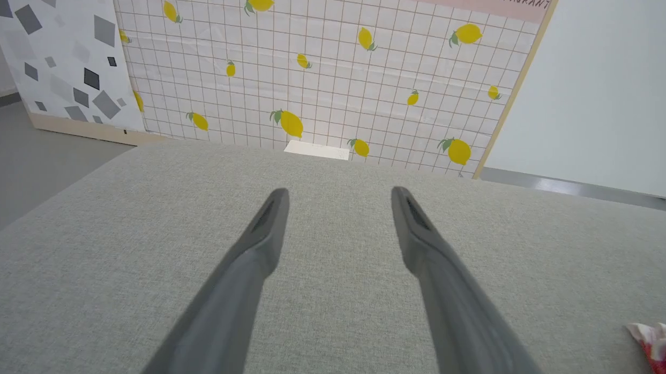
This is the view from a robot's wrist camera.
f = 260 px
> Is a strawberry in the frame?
No
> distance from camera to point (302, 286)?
Somewhere near 21.1 centimetres.
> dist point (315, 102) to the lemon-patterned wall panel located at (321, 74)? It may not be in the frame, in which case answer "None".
~8.8 centimetres
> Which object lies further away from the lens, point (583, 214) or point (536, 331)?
It would be point (583, 214).
